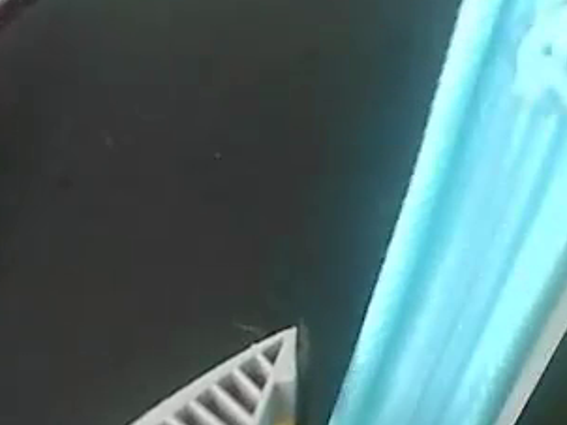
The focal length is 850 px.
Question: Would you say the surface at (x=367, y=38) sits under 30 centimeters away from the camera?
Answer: Nope

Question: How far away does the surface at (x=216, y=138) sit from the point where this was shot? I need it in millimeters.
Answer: 445 millimeters

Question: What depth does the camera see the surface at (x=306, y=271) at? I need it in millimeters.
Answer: 369 millimeters

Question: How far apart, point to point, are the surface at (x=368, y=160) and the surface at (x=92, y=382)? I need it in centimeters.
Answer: 15.4 centimeters

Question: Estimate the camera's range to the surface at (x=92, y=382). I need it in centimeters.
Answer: 37.6 centimeters

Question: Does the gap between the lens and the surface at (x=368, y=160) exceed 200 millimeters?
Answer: Yep

